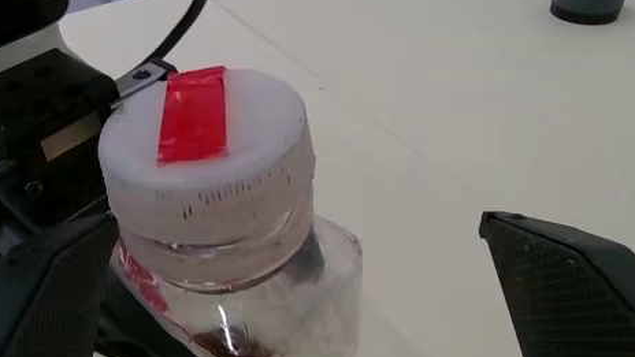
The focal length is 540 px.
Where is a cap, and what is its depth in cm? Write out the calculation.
Pixel: (230, 199)
Endpoints: (105, 180), (310, 141)
Size in the image = √((310 - 105)² + (180 - 141)²) = 209 px
Real size ≈ 3.8 cm
Distance = focal length × real size / size in the image = 540 × 3.8 / 209 = 9.8 cm
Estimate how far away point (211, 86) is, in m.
0.105
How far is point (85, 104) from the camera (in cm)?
15.6
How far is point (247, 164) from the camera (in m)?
0.089
